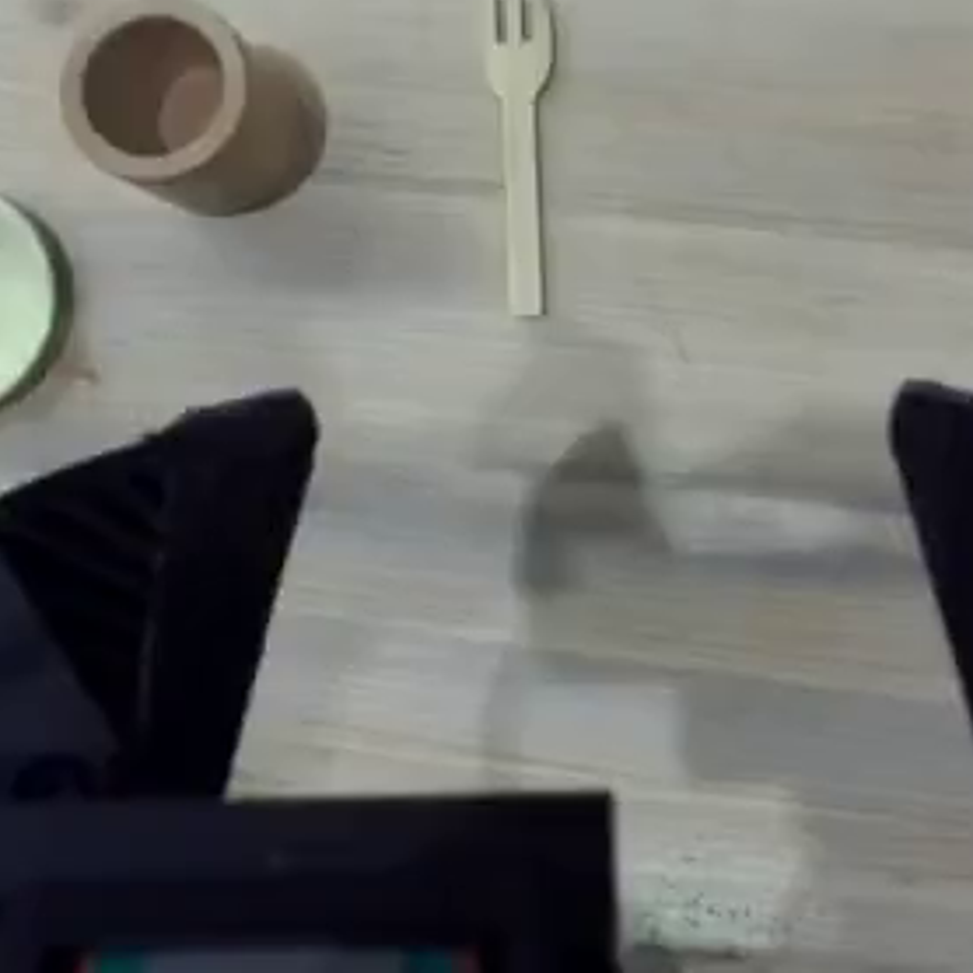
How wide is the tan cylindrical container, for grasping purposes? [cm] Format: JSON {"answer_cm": 5.4}
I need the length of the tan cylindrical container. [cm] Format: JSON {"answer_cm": 8.2}
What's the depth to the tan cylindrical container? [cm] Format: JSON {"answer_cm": 38.8}
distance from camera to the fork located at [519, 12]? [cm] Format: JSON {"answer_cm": 43.6}
